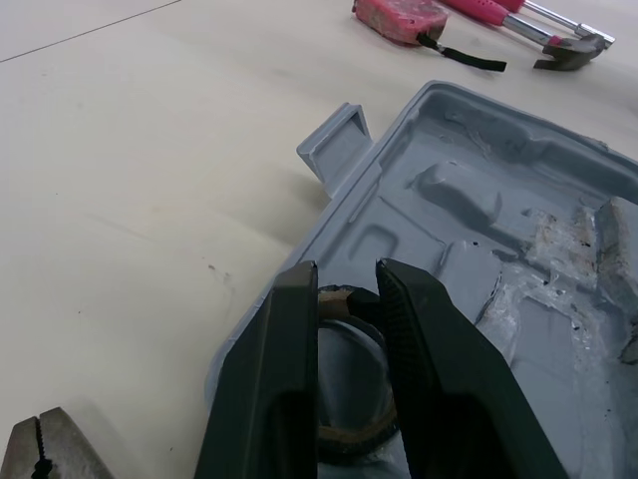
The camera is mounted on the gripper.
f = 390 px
1. Figure out the depth difference between pixel (453, 15) and the closer pixel (554, 64)
Roughly is fine. Reply in plain English.
Around 0.05 m deeper.
2. Is pixel (161, 347) or pixel (38, 46) the nearer one? Reply in plain English.
Pixel (161, 347), by the look of it.
3. Could you estimate how far pixel (481, 51) is from the camera? Roughly is fine. Reply in plain English.
About 0.30 m.
4. Along the viewing direction, how far away is pixel (420, 252)? Roughly is fine. Reply in plain English.
The camera is 0.14 m from pixel (420, 252).
5. Camera-to-pixel (81, 435) range? Roughly is fine. Reply in plain English.
Maybe 0.09 m.
